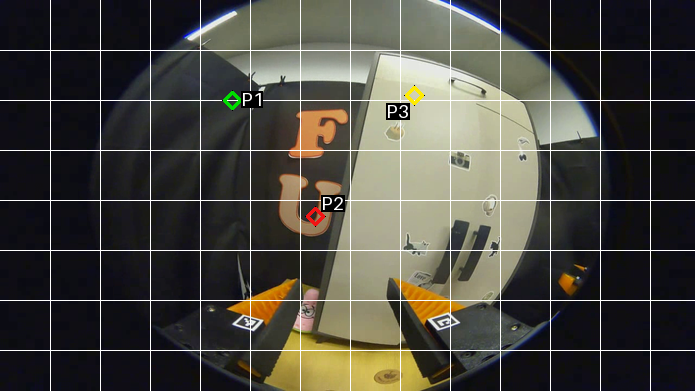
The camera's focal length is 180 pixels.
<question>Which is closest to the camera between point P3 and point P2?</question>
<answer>point P3</answer>
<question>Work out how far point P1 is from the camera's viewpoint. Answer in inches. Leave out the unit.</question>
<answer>25.2</answer>
